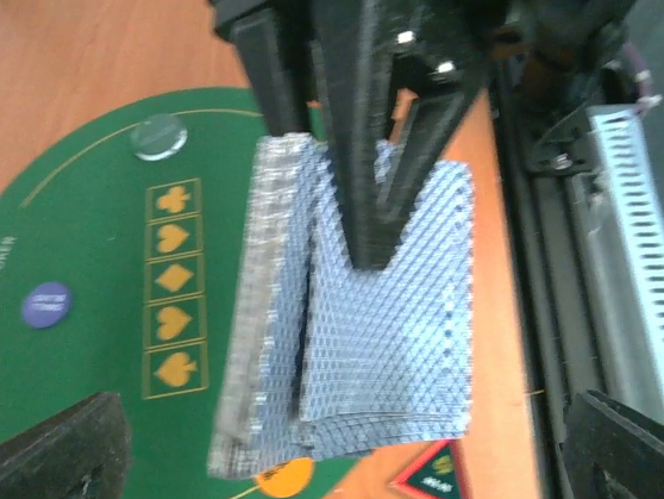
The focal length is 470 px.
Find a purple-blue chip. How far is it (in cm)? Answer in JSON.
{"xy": [48, 304], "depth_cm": 45.1}
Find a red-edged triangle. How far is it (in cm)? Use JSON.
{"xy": [433, 479], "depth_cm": 36.0}
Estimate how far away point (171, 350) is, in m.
0.425
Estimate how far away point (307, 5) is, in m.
0.134
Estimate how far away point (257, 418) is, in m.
0.104
